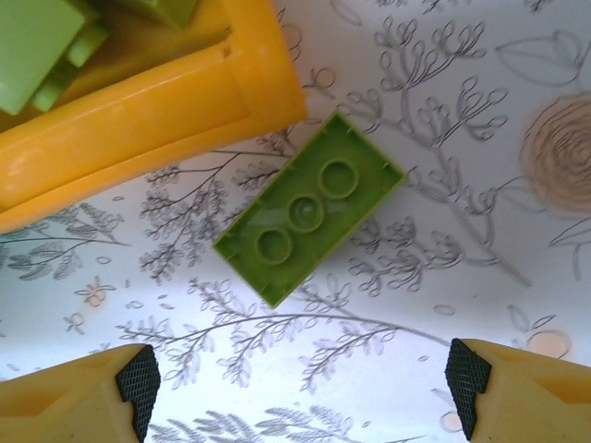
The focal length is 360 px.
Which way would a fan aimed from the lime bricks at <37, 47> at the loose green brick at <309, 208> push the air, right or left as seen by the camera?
right
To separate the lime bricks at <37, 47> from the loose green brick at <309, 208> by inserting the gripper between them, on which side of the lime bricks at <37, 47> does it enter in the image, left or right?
right
